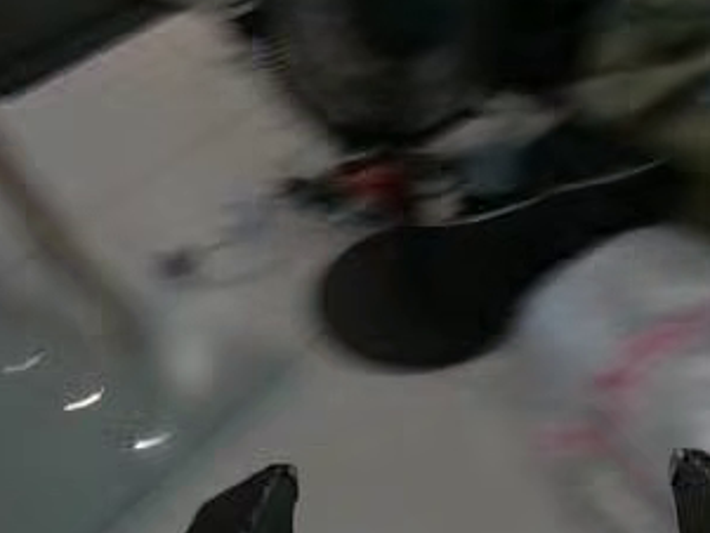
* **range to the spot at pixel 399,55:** 1108 millimetres
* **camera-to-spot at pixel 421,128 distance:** 1131 millimetres
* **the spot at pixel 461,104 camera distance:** 1116 millimetres
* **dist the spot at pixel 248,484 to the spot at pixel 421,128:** 1049 millimetres
